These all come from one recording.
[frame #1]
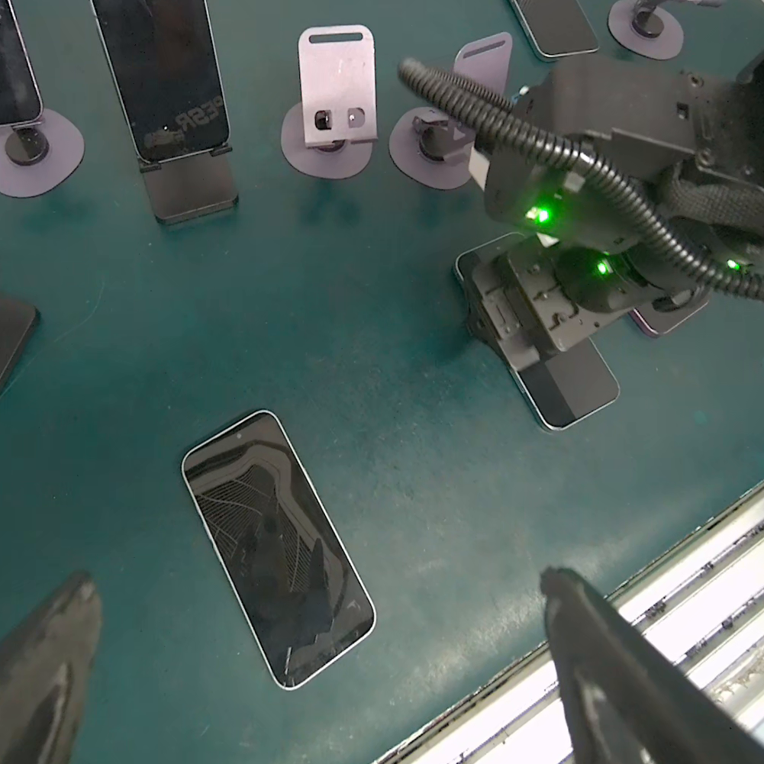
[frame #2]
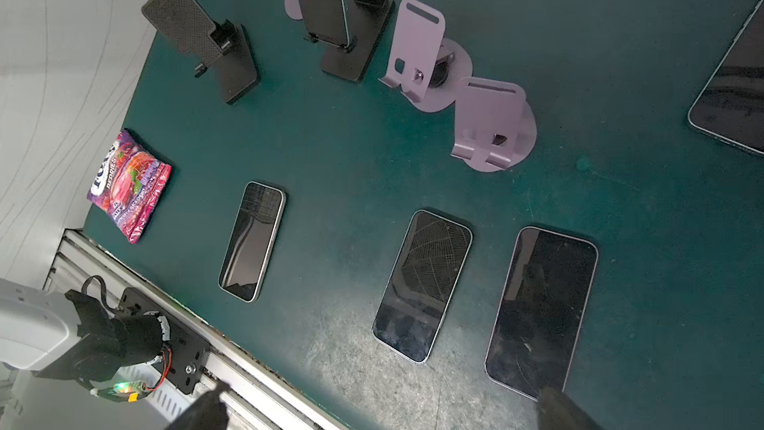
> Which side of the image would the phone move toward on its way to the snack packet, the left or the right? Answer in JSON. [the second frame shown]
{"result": "left"}
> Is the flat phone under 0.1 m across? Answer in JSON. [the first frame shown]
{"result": true}
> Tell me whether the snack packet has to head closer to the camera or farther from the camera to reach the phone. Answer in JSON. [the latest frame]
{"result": "closer"}
